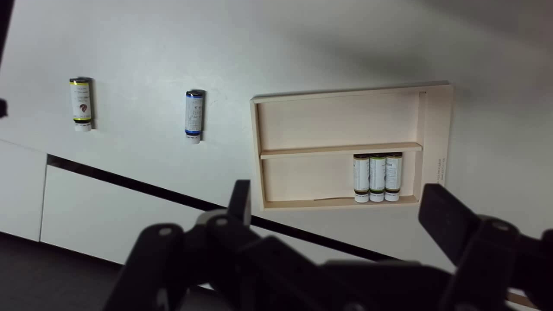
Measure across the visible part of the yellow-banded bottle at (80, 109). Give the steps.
Actual span ≈ 8.3 cm
Edge pixels: (80, 77), (81, 131)
Span in pixels = √((81 − 80)² + (131 − 77)²) = 54 px
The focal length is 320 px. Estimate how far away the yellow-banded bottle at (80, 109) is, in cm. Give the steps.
Depth = focal length × actual span / span in pixels = 320 × 8.3 / 54 = 49.2 cm
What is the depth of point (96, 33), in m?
0.460
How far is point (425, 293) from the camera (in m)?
0.085
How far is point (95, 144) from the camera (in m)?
0.510
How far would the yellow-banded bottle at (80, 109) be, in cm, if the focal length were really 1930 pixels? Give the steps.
Depth = focal length × actual span / span in pixels = 1930 × 8.3 / 54 = 296.6 cm
